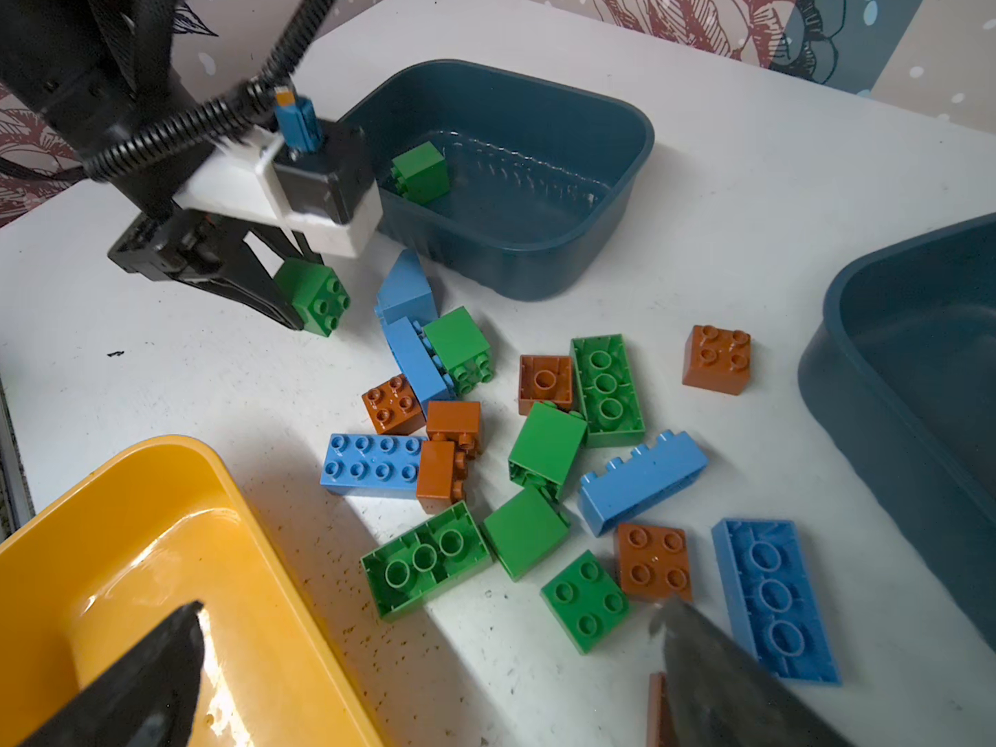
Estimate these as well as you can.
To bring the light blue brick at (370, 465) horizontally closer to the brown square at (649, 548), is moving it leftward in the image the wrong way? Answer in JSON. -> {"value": "yes"}
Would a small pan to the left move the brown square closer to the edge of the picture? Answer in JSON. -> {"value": "yes"}
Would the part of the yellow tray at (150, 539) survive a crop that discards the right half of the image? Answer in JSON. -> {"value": "yes"}
